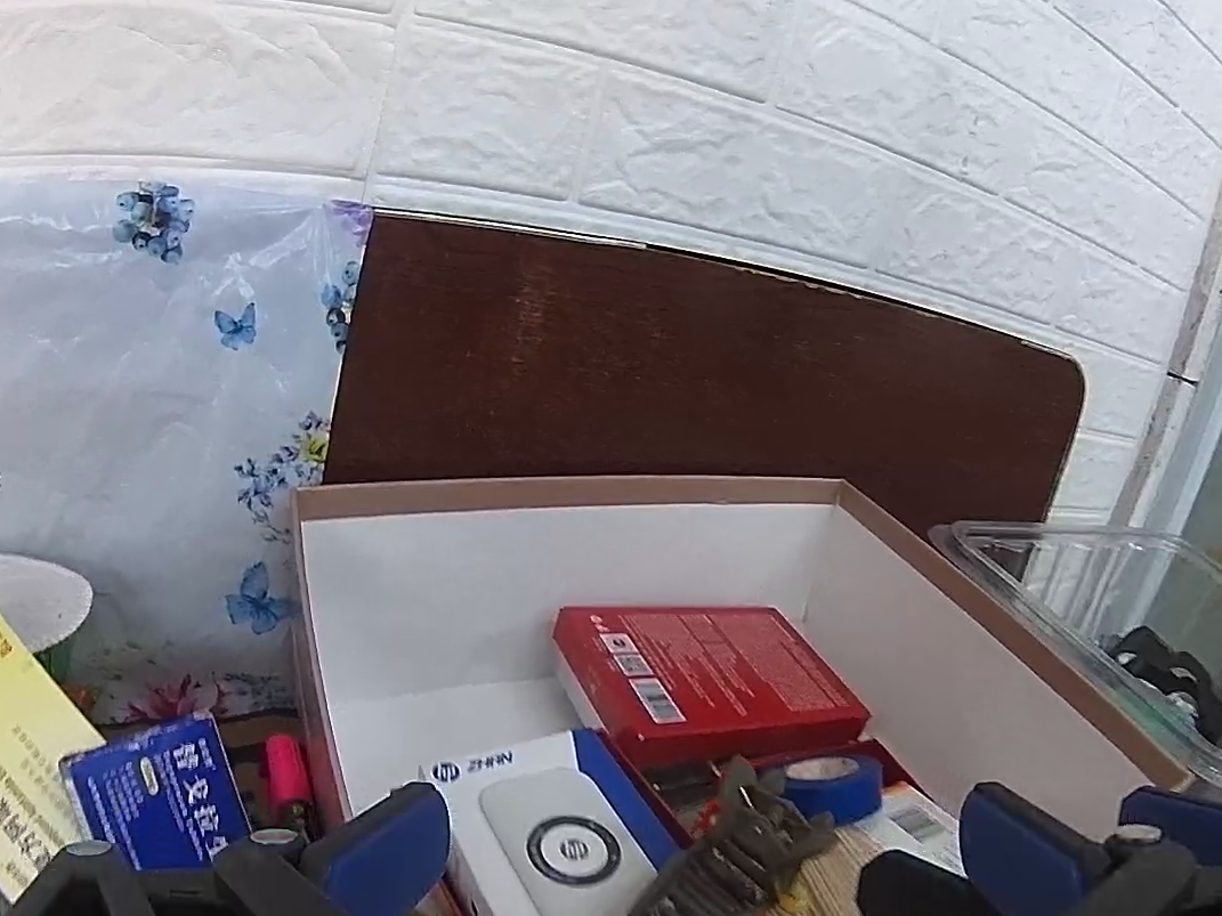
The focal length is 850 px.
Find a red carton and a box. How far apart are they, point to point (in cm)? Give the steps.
Red carton: pixel (678, 685), depth ≈ 39.1 cm
Box: pixel (430, 586), depth ≈ 38.1 cm
Gap across the image ≈ 12.3 cm
Depth gap = 39.1 - 38.1 = 1.0 cm
Total distance = √(gap across the image² + depth gap²) = √(12.3² + 1.0²) = 12.3 cm
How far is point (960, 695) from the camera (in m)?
0.402
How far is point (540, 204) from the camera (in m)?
0.366
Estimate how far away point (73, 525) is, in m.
0.292
